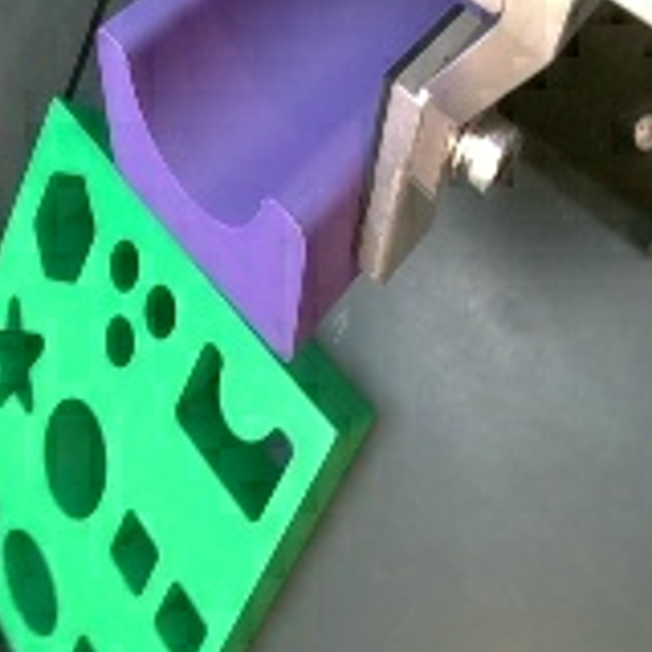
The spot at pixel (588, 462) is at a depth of 29.6 centimeters.
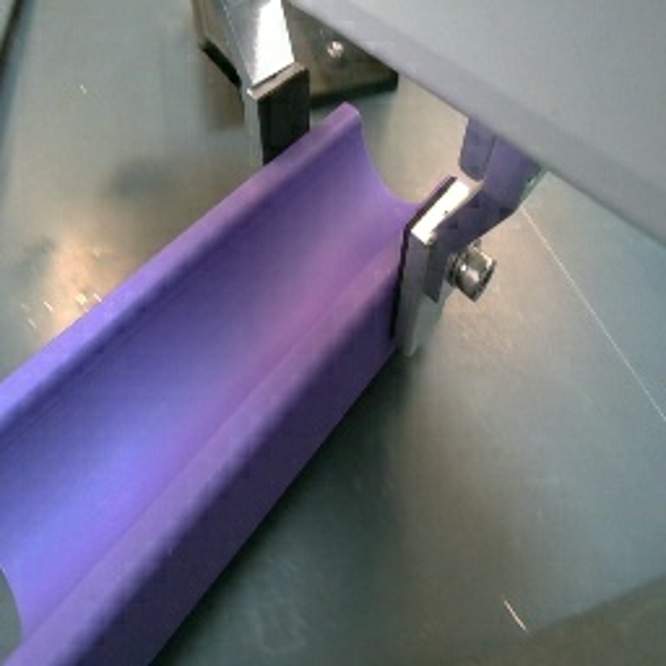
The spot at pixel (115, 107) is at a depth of 23.1 centimeters.
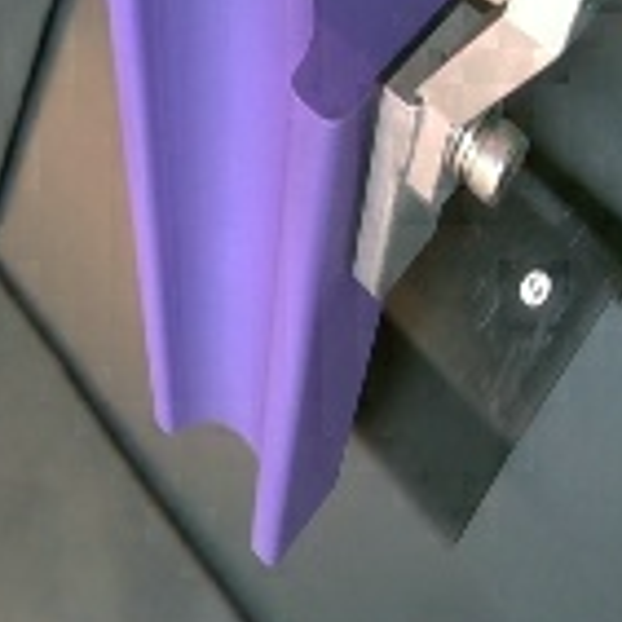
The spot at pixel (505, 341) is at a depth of 28.4 centimeters.
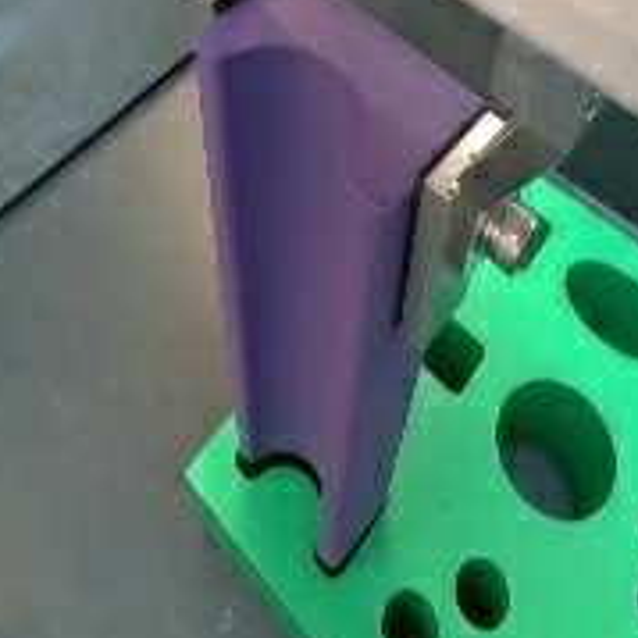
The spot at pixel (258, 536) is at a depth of 23.6 centimeters.
